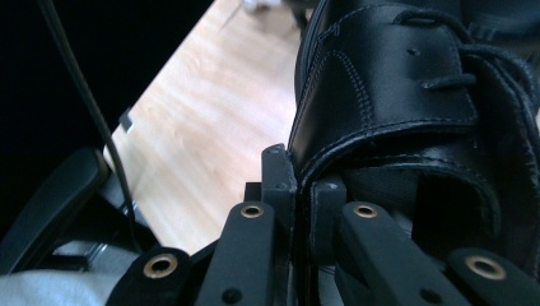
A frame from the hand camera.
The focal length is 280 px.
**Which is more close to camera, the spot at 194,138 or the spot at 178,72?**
the spot at 194,138

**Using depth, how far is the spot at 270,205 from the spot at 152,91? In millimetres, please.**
514 mm

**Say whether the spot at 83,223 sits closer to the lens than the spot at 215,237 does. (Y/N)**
N

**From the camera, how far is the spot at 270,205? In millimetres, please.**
82 mm

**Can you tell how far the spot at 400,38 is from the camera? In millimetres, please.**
102 mm

